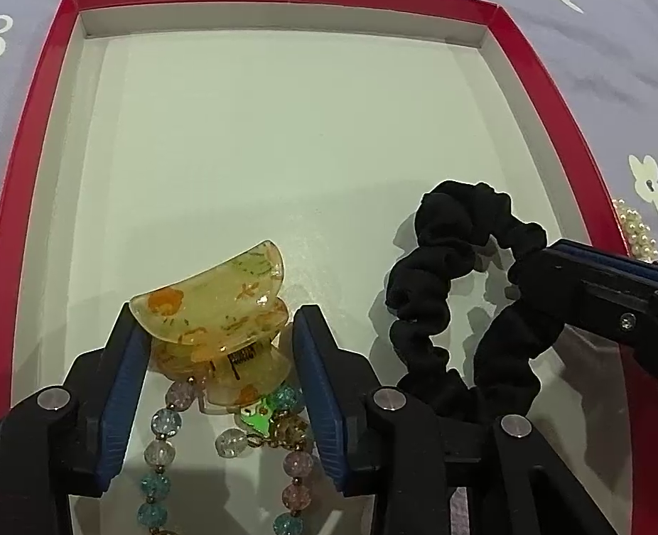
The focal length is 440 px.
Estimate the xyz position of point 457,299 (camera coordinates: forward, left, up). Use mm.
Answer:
(150, -46, -12)

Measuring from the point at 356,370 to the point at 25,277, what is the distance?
0.311 feet

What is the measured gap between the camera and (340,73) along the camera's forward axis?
6.80 inches

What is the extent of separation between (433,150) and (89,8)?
0.512 feet

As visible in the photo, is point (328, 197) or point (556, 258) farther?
point (328, 197)

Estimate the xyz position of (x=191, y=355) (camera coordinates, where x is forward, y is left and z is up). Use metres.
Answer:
(0.101, 0.032, -0.022)

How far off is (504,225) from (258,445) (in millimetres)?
105

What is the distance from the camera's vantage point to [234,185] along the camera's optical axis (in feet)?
0.467

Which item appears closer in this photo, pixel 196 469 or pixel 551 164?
pixel 196 469

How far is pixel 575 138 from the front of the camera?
0.530 ft

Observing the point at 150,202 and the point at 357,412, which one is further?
the point at 150,202

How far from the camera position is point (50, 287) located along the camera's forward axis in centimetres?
11.3

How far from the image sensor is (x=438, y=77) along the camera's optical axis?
7.41 inches

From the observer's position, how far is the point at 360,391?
3.52 inches

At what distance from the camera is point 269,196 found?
144 mm

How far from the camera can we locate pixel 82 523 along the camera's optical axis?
0.094 m

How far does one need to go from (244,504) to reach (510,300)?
113mm
